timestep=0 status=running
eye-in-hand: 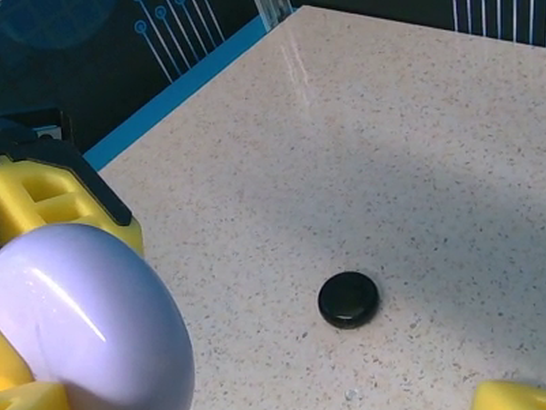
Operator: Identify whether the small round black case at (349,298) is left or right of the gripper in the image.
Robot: right
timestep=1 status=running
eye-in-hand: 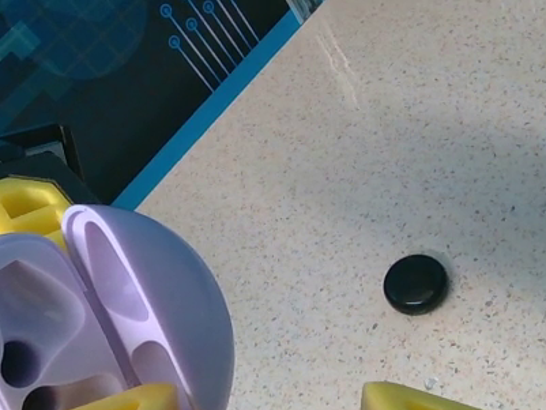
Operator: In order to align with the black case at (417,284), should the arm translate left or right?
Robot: right
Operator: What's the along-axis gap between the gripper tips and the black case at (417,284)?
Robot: ~264 mm
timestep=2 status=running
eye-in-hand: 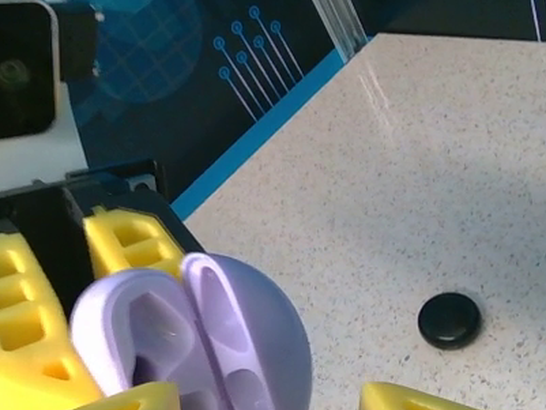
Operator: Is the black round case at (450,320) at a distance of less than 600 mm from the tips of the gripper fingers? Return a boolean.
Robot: true
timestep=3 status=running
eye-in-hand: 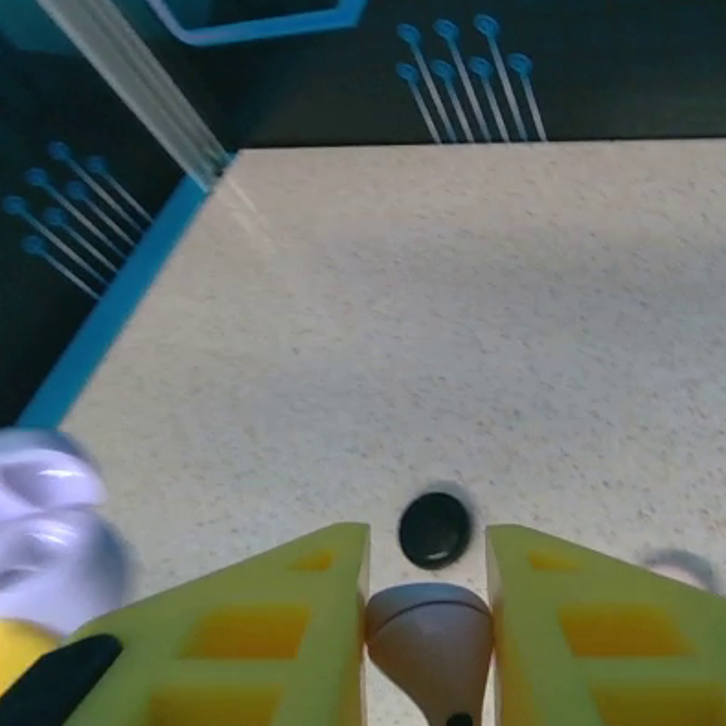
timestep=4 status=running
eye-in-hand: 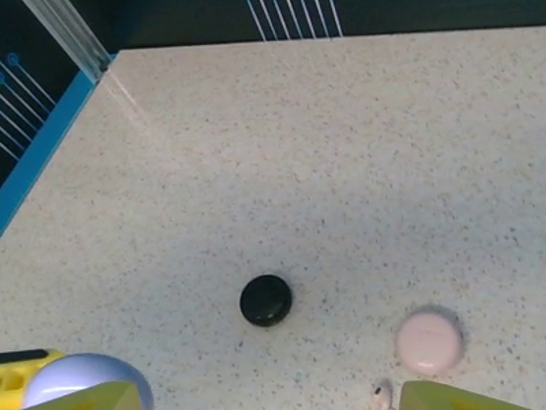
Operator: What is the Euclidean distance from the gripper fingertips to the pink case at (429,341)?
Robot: ~343 mm
